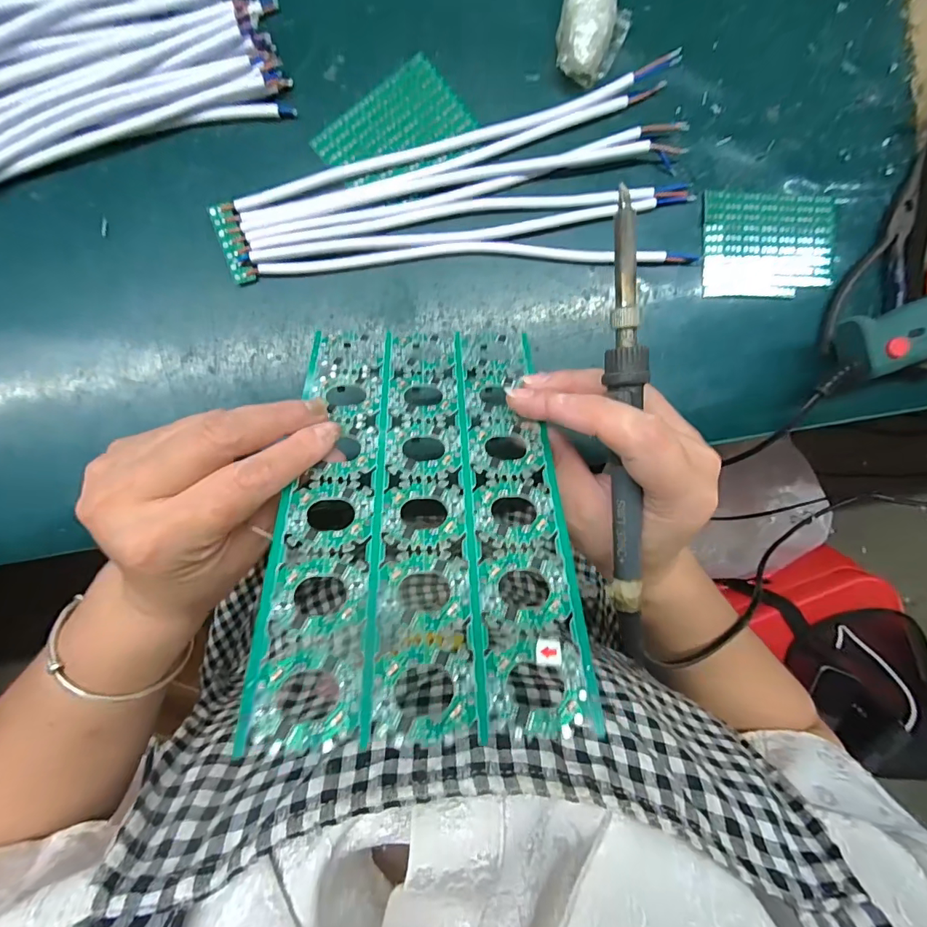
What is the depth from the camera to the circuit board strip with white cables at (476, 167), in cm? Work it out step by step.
Edges: (232, 278), (686, 123)
True size across the view ≈ 31.2 cm
Size in pixels = √((686 − 232)² + (278 − 123)²) = 480 px
Focal length ≈ 440 px
Distance from the camera = focal length × true size / size in pixels = 440 × 31.2 / 480 = 28.6 cm
